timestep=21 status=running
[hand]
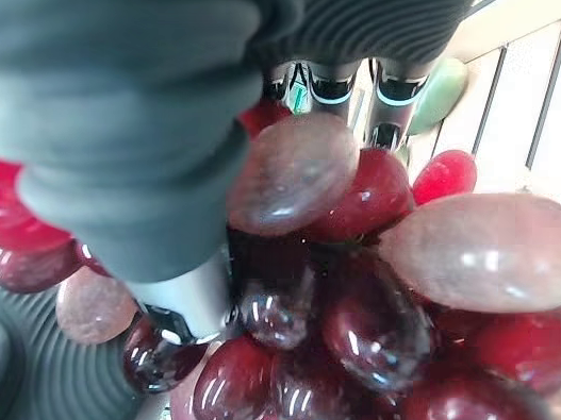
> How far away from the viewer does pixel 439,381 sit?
72 mm
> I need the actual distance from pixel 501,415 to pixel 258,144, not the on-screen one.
78 mm
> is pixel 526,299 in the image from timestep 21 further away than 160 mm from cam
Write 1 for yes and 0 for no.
0
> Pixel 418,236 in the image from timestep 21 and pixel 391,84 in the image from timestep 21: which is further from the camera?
Pixel 391,84 in the image from timestep 21
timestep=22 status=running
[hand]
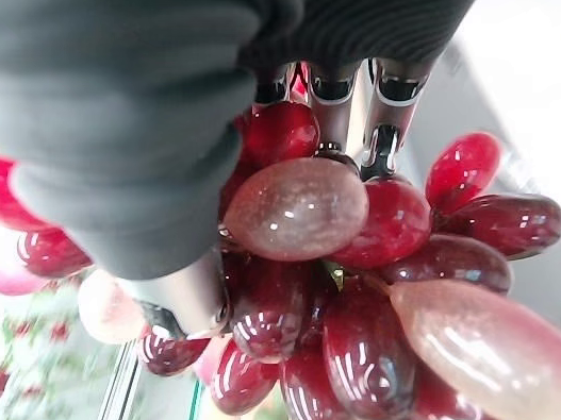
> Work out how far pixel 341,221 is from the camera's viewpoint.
74 mm
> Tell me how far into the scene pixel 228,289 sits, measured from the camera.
87 mm
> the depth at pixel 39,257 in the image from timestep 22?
92 mm
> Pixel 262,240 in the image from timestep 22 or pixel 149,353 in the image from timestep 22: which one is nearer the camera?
Pixel 262,240 in the image from timestep 22
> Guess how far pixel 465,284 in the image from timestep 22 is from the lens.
80 mm
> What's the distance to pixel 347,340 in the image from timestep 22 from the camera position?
78 mm
